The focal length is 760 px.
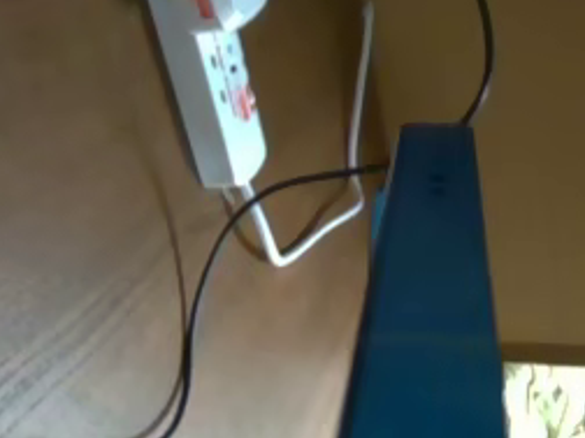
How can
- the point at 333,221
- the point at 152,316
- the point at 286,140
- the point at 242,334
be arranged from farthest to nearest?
the point at 333,221, the point at 286,140, the point at 242,334, the point at 152,316

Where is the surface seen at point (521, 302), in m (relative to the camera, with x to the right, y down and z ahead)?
(0.287, 0.105, 0.915)

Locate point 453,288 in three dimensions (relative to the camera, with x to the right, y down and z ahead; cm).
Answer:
(2.3, 1.0, 10.5)

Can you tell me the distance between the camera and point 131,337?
1.429ft

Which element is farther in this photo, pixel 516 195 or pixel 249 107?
pixel 516 195

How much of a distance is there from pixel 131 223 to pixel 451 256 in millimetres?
348

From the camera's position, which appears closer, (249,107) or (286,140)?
(249,107)

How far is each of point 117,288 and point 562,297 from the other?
24.75 inches

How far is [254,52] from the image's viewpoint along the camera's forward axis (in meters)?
0.589

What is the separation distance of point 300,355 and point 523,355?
16.56 inches

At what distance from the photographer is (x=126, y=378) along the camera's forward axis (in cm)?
42.9

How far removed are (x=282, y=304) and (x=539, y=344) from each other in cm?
45.6

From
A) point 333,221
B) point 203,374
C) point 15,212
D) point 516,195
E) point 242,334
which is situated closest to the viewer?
point 15,212

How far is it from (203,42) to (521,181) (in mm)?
484

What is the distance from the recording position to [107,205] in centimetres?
42.4

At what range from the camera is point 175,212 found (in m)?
0.481

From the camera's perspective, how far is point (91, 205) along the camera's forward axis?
16.25 inches

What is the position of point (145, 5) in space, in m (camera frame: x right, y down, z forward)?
(-0.083, -0.124, 0.467)

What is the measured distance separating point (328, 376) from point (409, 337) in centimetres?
61.0

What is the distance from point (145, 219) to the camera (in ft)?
1.489

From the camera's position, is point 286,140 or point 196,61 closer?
point 196,61

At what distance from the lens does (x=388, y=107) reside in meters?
0.868

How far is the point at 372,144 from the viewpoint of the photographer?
2.765ft
